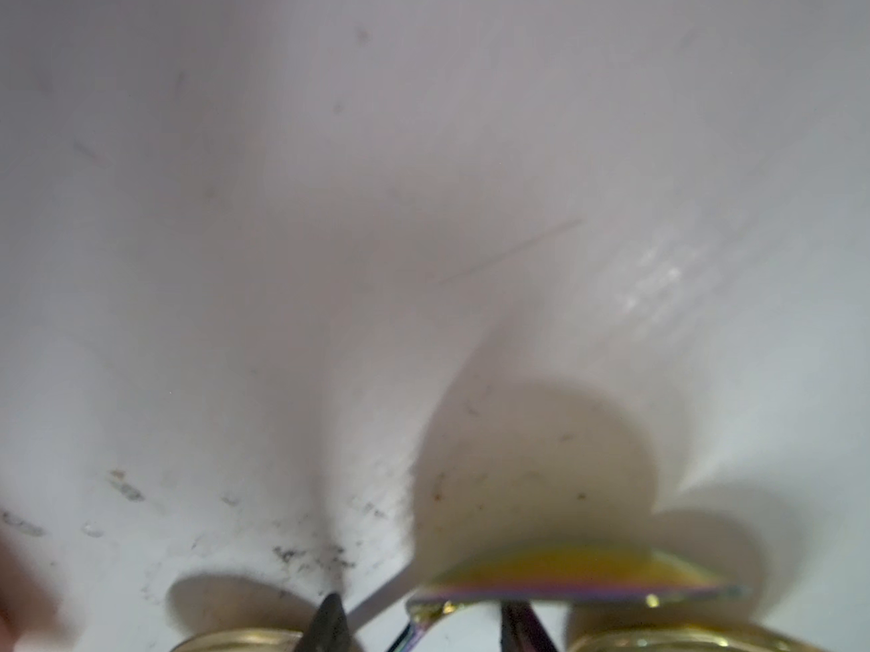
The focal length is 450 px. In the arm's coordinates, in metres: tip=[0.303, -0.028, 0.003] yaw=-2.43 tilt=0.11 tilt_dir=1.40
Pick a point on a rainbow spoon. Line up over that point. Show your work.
Rainbow spoon: pixel (552, 570)
Spot straight below the gripper: (416, 617)
Gap right in the picture: about 0.024 m
Gap up in the picture: about 0.024 m
Picture right, in the arm's axes = (cos(yaw), sin(yaw)) = (cos(-2.43), sin(-2.43)) = (-0.757, -0.653)
Picture up, in the arm's axes = (-sin(yaw), cos(yaw)) = (0.653, -0.757)
Move = gap right * picture right + gap up * picture up = 0.024 * (-0.757, -0.653) + 0.024 * (0.653, -0.757) = (-0.002, -0.034) m
New position = tip + move = (0.303, -0.028) + (-0.002, -0.034) = (0.301, -0.062) m
Distance to move = sqrt((-0.002)^2 + (-0.034)^2) = 0.034 m
Lined up before moving (within 0.02 m)? 0.034 >= 0.02, so no
